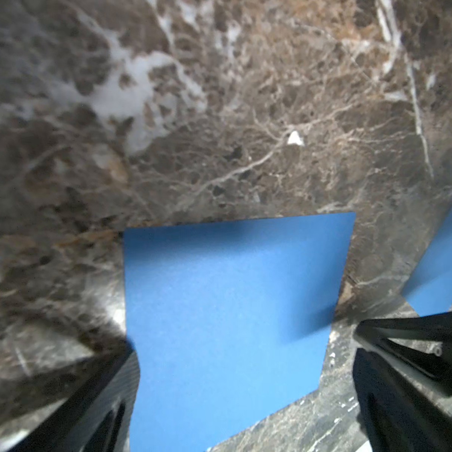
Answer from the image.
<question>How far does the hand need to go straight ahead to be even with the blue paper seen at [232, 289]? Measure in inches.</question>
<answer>0.9 inches</answer>
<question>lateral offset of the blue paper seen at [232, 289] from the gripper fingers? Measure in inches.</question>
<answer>left by 0.2 inches</answer>
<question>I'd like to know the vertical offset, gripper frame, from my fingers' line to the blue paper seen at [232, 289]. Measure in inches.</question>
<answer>up by 0.5 inches</answer>
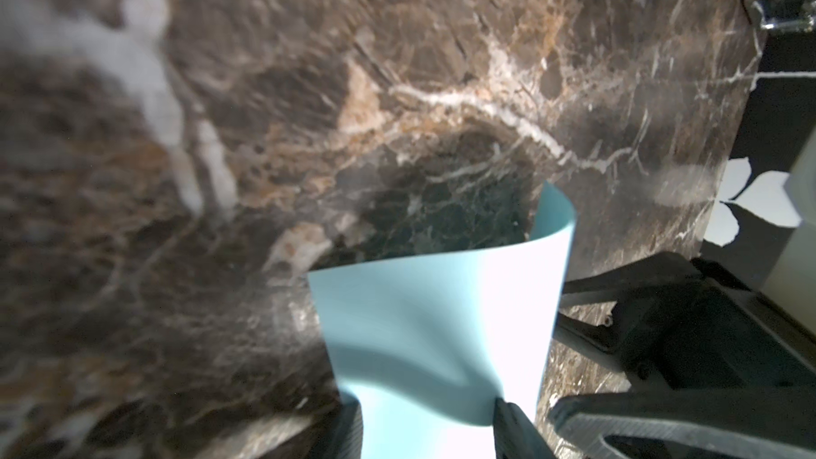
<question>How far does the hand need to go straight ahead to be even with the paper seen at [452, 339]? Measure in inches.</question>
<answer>0.4 inches</answer>
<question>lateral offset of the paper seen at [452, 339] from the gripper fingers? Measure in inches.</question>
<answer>right by 0.3 inches</answer>
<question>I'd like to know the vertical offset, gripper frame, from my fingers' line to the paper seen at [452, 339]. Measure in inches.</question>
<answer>up by 0.8 inches</answer>
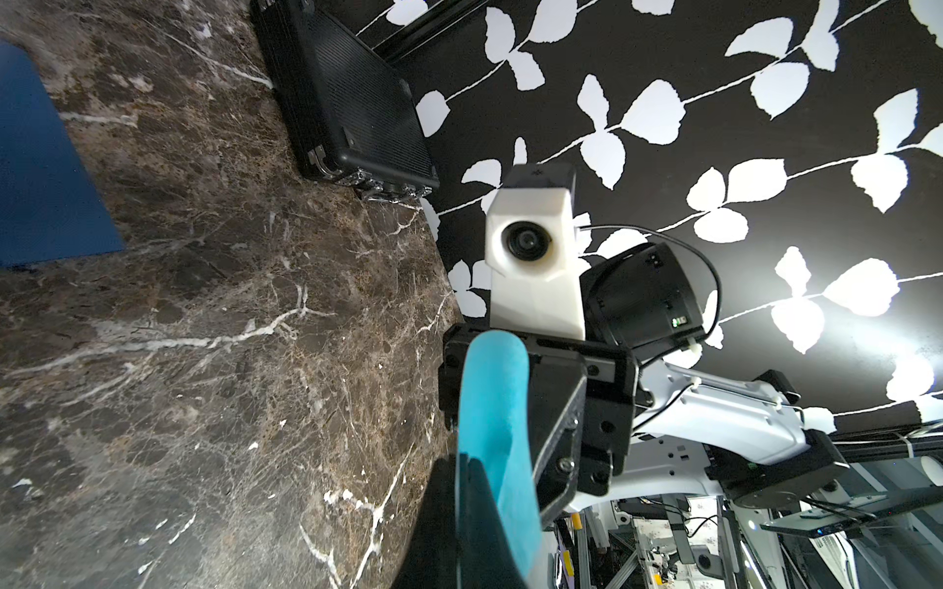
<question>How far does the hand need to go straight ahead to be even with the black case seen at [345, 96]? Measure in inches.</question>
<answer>15.7 inches</answer>
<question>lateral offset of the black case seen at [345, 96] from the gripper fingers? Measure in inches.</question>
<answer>left by 5.7 inches</answer>
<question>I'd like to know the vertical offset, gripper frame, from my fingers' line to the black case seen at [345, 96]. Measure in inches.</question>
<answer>up by 3.9 inches</answer>
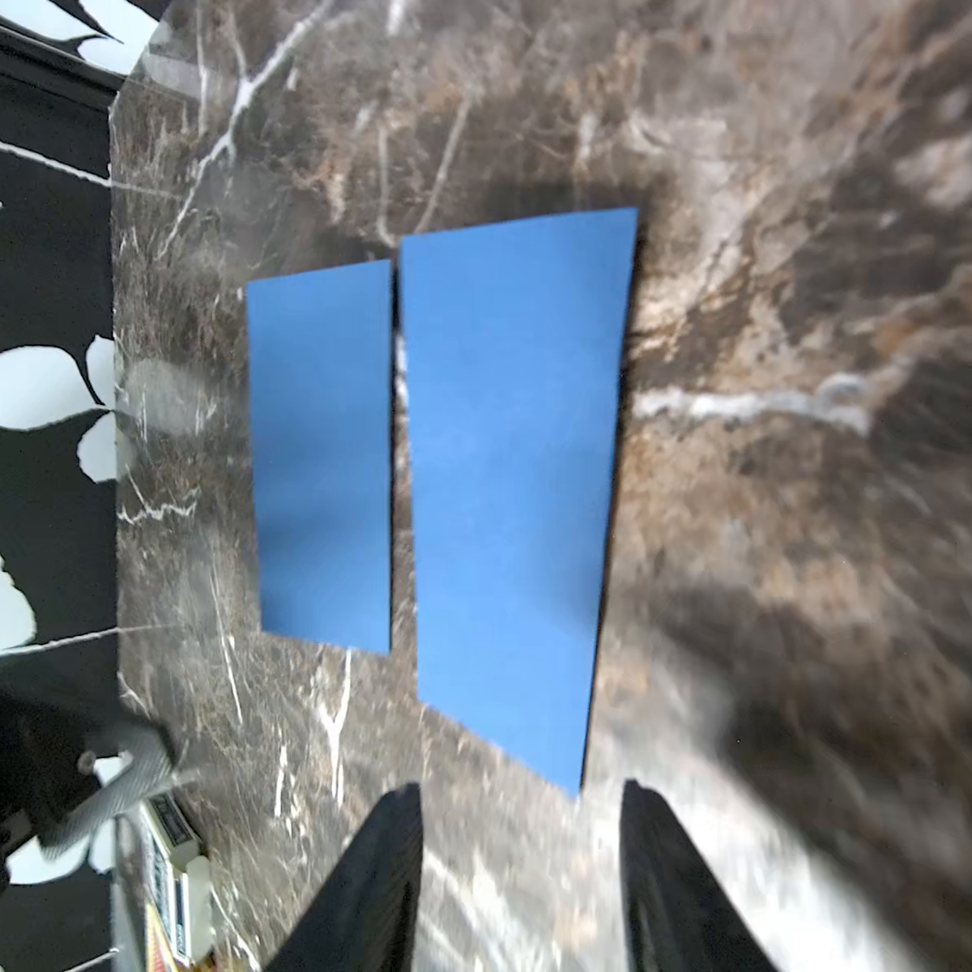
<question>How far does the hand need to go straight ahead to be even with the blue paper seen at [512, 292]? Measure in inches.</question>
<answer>3.0 inches</answer>
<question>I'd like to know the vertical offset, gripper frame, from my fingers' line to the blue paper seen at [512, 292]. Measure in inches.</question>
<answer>up by 2.8 inches</answer>
